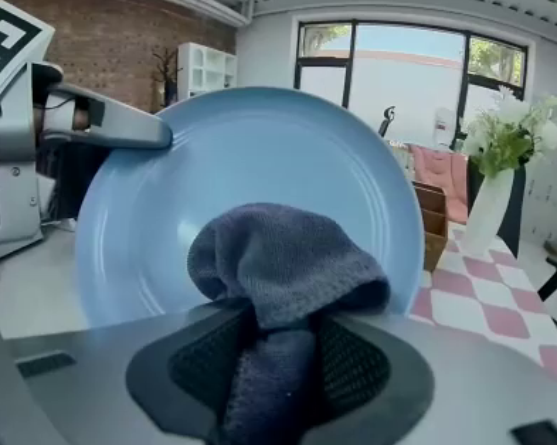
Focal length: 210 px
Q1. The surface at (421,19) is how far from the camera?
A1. 1.75 m

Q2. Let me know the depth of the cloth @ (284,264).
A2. 0.09 m

